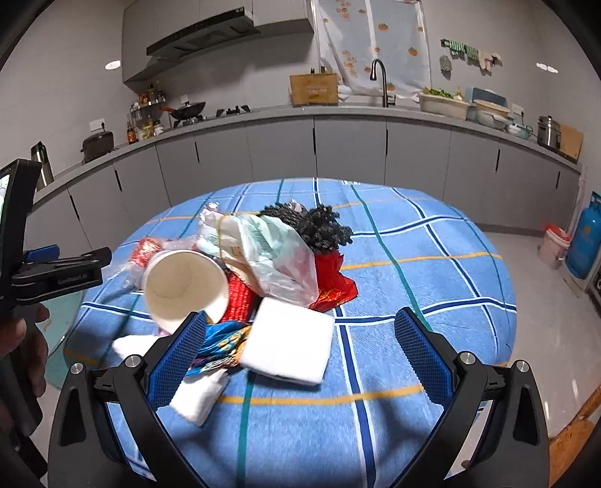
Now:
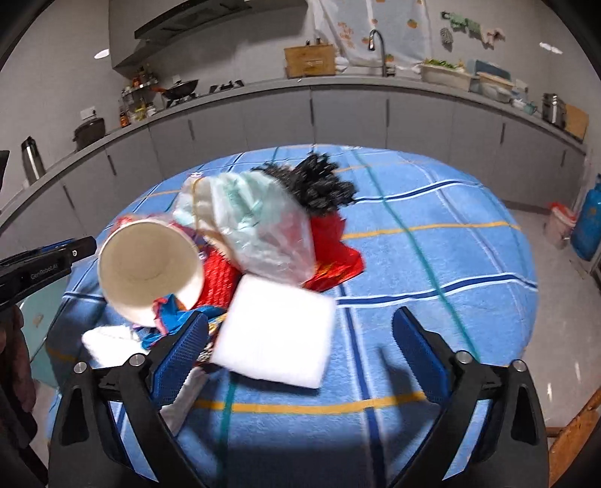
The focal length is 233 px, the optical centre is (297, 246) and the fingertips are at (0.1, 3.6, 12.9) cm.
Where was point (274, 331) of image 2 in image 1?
[287, 340]
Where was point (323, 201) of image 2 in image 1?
[327, 242]
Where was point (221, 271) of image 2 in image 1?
[241, 293]
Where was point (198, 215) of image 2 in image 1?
[221, 246]
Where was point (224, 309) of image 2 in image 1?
[244, 323]
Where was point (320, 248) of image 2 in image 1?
[322, 277]
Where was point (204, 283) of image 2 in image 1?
[228, 303]
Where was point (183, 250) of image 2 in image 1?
[213, 275]
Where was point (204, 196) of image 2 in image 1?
[229, 232]
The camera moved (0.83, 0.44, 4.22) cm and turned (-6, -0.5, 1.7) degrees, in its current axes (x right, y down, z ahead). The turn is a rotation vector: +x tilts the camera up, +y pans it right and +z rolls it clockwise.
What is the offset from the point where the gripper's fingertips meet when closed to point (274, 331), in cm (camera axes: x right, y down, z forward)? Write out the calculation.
In image 1: (287, 340)
Lens distortion: small
Corrected for the turn = (287, 340) rotated by (6, 0.5, -1.7) degrees = (292, 313)
Shift in x = 292 - 274 = 18 px
Pixels from centre = 292 - 297 = -5 px
Depth = (focal length × move right - pixels from centre × move ahead) / shift = (233 × 0.83 - (-5) × 4.22) / 18 = (193.39 - (-21.1)) / 18 = 214.49 / 18 = 11.9 cm
Right of the camera ≈ -1.2 cm
Down from the camera ≈ 4.6 cm
From the fingertips = (right, down, depth) - fingertips = (-1.2, 4.6, 11.9) - (0.1, 3.6, 12.9) = (-1.3, 1.0, -1.0) cm
If I closed now, would that point be between the fingertips? yes
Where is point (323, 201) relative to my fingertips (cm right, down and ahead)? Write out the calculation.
In image 1: (327, 242)
Lens distortion: small
Corrected for the turn = (327, 242) rotated by (6, 0.5, -1.7) degrees = (329, 217)
Shift in y = 217 - 201 = 16 px
Pixels from centre = 217 - 246 = -29 px
Depth = (focal length × move down - pixels from centre × move ahead) / shift = (233 × 0.44 - (-29) × 4.22) / 16 = (102.52 - (-122.38)) / 16 = 224.9 / 16 = 14.1 cm
Right of the camera = (x - centre x) × depth / focal length = (323 - 297) × 14.1 / 233 = 1.6 cm
Down from the camera = (y - centre y) × depth / focal length = (201 - 246) × 14.1 / 233 = -2.7 cm
From the fingertips = (right, down, depth) - fingertips = (1.6, -2.7, 14.1) - (0.1, 3.6, 12.9) = (1.5, -6.3, 1.2) cm
If I closed now, would that point be between the fingertips? no
